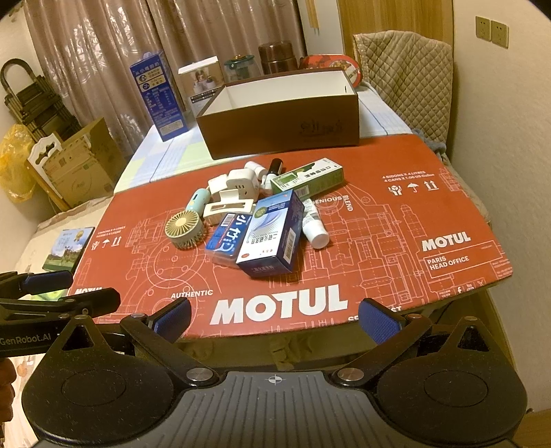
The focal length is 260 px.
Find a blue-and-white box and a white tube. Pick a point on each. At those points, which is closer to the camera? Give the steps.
Blue-and-white box: pixel (270, 244), depth ≈ 31.3 cm
White tube: pixel (314, 231), depth ≈ 35.0 cm
Compare the depths: 31.3 < 35.0
Closer: blue-and-white box
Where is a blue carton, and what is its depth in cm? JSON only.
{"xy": [152, 73], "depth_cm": 55.9}
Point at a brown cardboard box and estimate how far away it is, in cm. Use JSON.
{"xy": [303, 109], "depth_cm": 46.0}
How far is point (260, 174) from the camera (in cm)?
48.0
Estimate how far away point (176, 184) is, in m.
0.559
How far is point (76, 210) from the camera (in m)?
1.149
